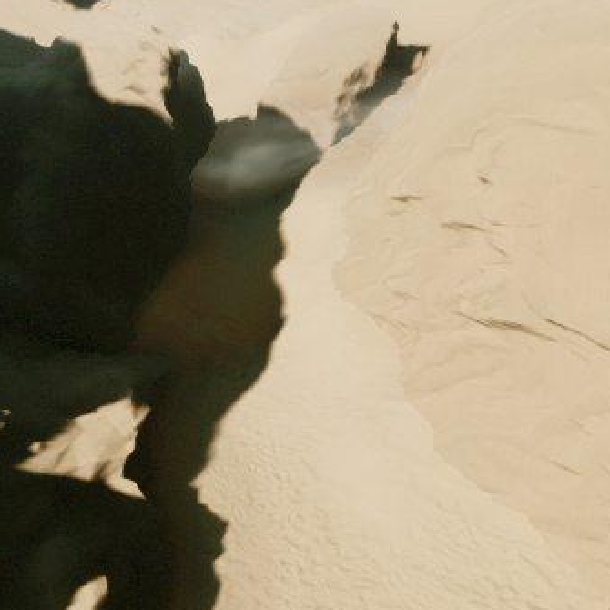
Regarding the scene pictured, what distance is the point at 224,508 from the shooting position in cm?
1880

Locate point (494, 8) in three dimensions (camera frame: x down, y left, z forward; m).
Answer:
(-8.39, -5.20, 18.76)

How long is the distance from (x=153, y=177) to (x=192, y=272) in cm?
501

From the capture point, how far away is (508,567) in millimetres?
15466

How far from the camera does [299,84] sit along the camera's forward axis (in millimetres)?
40564

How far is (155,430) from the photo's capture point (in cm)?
2173

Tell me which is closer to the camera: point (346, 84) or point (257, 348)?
point (257, 348)

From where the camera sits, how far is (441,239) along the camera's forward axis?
60.2 ft

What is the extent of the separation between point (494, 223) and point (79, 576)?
13846 mm

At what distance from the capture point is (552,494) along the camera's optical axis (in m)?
16.0

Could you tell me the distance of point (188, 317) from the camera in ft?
91.2

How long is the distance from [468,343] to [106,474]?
38.9 feet

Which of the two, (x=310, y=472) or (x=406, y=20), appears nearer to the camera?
(x=310, y=472)

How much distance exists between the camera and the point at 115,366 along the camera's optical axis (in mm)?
21278

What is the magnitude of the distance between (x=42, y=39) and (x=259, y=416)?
192 ft

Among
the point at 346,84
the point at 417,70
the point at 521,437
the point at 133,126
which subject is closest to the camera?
the point at 521,437

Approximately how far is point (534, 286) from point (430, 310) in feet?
15.2

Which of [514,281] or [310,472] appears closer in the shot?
[514,281]

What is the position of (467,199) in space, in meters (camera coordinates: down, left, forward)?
(-2.67, -4.09, 16.56)

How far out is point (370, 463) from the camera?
61.7ft

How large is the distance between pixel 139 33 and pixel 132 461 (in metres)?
24.3

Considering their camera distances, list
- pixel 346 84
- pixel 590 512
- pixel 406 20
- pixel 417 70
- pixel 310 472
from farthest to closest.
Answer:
pixel 406 20, pixel 417 70, pixel 346 84, pixel 310 472, pixel 590 512

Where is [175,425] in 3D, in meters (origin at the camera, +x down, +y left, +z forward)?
(4.83, 5.21, 22.34)
